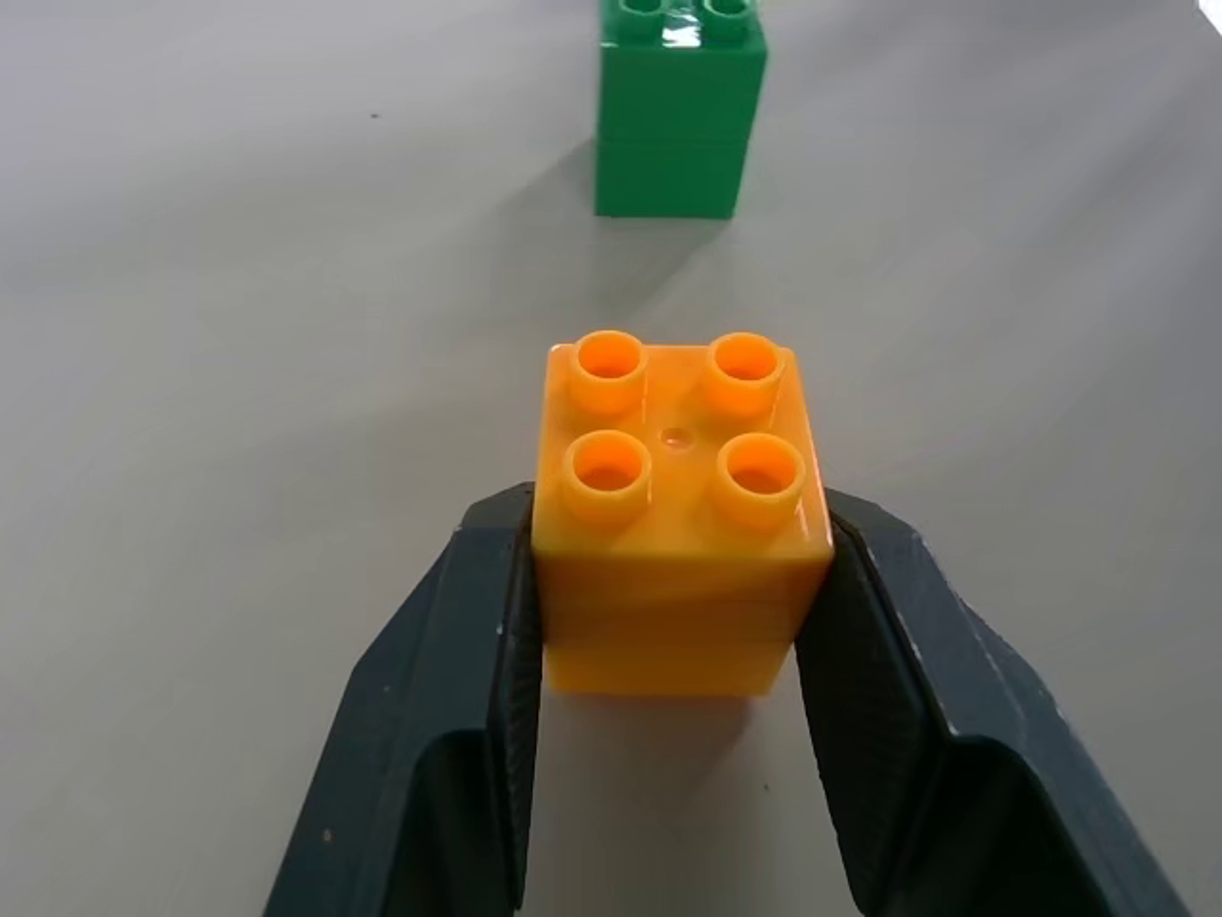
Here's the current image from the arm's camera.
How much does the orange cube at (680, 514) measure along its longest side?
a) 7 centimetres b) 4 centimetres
b)

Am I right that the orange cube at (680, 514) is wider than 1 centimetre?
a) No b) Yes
b)

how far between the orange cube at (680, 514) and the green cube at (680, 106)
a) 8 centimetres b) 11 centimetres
b)

